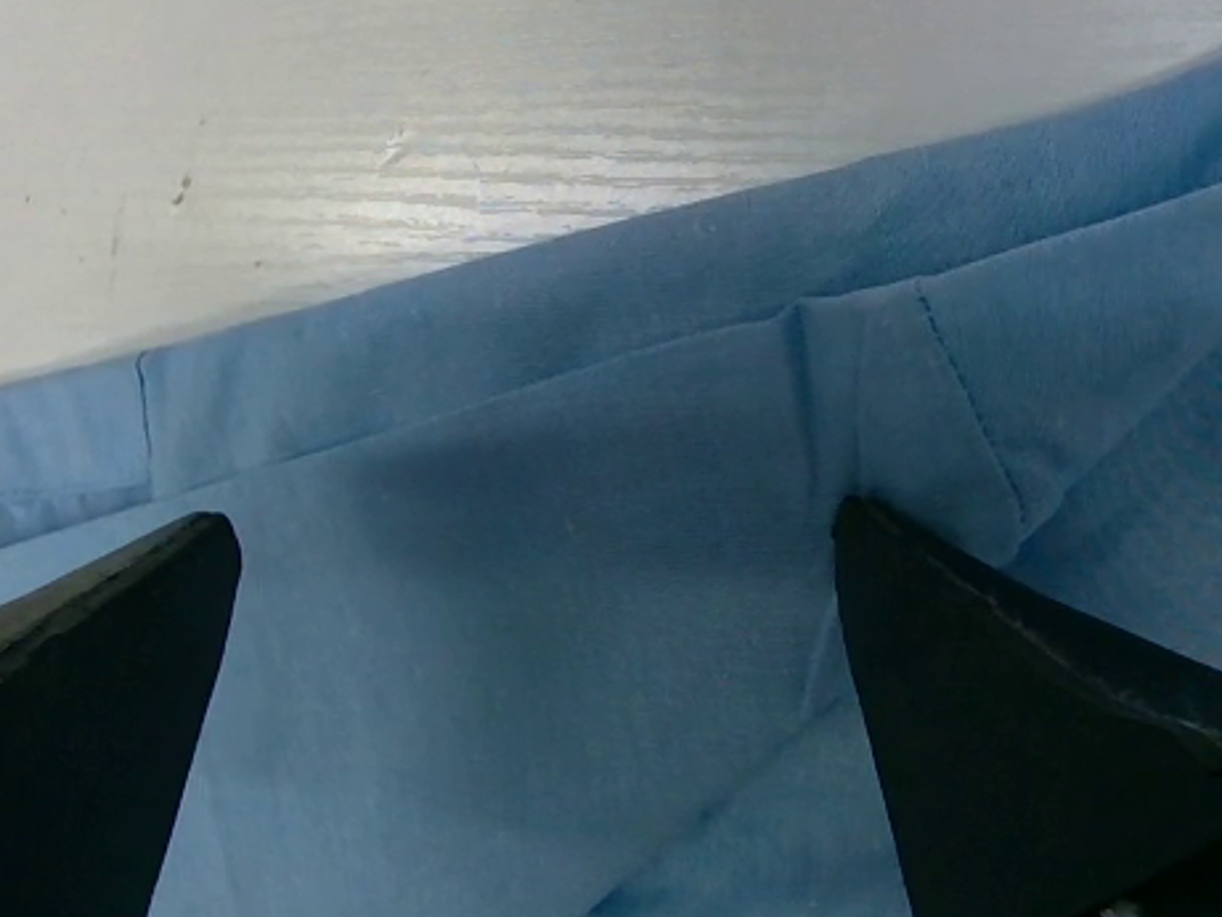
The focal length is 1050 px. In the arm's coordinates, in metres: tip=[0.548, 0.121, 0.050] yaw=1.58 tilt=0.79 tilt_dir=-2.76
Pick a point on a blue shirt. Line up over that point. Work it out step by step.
Blue shirt: at (595, 549)
Where the gripper would land: (579, 500)
Error right in the image ≈ 0.003 m
Error up in the image ≈ -0.008 m
Image right, in the arm's axes = (cos(yaw), sin(yaw)) = (cos(1.58), sin(1.58)) = (-0.009, 1.000)
Image up, in the arm's axes = (-sin(yaw), cos(yaw)) = (-1.000, -0.009)
Move = error right × image right + error up × image up = 0.003 × (-0.009, 1.000) + (-0.008) × (-1.000, -0.009) = (0.008, 0.003) m
Goal = tip + move = (0.548, 0.121) + (0.008, 0.003) = (0.556, 0.124) m
Distance to move = √(0.008² + 0.003²) = 0.009 m
Lined up before the move (within 0.02 m)? 0.009 < 0.02, so yes
